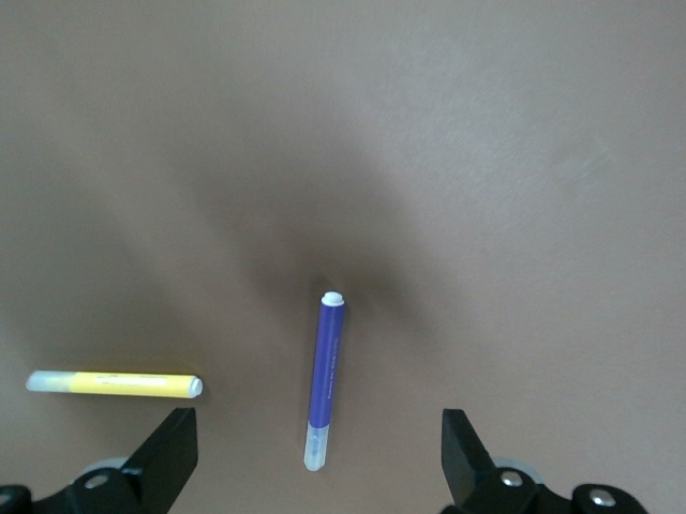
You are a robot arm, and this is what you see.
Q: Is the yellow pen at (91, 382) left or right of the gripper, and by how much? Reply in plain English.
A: I need to move sideways to line up with the yellow pen at (91, 382), and the move is 0.178 metres left.
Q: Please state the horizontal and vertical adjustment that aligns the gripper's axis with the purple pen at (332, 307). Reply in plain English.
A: For a straight-on approach to the purple pen at (332, 307), shift the end effector 0.001 metres right and 0.023 metres up.
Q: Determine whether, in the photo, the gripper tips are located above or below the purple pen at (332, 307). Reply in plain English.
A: In the photo, the gripper tips are below the purple pen at (332, 307).
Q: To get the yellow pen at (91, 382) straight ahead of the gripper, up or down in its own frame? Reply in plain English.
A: In the gripper frame, the vertical direction toward the yellow pen at (91, 382) is down.
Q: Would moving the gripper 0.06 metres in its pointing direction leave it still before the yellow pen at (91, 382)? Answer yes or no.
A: Yes.
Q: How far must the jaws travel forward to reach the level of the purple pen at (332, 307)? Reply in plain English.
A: Depth-wise, along the approach, the purple pen at (332, 307) lies in front of the fingers by 0.109 metres.
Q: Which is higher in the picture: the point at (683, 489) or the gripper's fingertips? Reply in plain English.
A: In the picture, the gripper's fingertips appear higher than the point at (683, 489).
